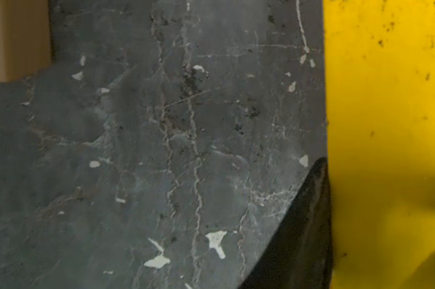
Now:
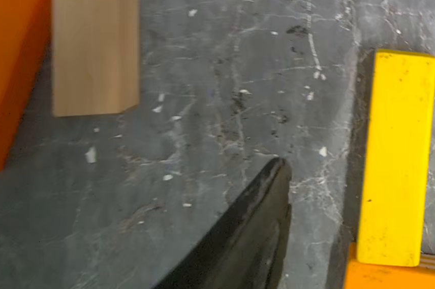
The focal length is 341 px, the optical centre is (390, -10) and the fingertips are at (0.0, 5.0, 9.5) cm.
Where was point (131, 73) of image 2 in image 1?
[37, 23]
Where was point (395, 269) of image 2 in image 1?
out of view
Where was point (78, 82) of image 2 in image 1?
out of view
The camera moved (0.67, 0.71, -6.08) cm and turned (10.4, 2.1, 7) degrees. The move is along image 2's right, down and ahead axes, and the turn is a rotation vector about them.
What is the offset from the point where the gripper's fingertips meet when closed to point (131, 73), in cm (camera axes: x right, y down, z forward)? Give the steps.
In image 1: (37, 23)
Lens distortion: small
Without the rotation = (37, 23) rotated by (-10.4, -2.1, -7) degrees = (3, 138)
Parallax in x = 3 − 131 = -128 px
Pixels from centre = 3 − 390 = -387 px
Depth = (focal length × move right − pixels from centre × move ahead) ÷ parallax = (341 × 0.67 − (-387) × (-6.08)) ÷ (-128) = (228.47 − 2352.96) ÷ (-128) = -2124.49 ÷ (-128) = 16.6 cm
Right of the camera ≈ -12.7 cm
Down from the camera ≈ 3.8 cm
Offset = (right, down, depth) − fingertips = (-12.7, 3.8, 16.6) − (0.0, 5.0, 9.5) = (-12.7, -1.2, 7.1) cm
If I closed now, would that point be between the fingertips? no
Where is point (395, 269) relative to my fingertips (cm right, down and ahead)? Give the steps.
In image 1: out of view, so can't triangulate
Estimated depth ≈ 15.6 cm
Right of the camera ≈ 0.2 cm
Down from the camera ≈ 12.1 cm
Offset = (right, down, depth) − fingertips = (0.2, 12.1, 15.6) − (0.0, 5.0, 9.5) = (0.2, 7.1, 6.1) cm
If I closed now, would that point be between the fingertips? no
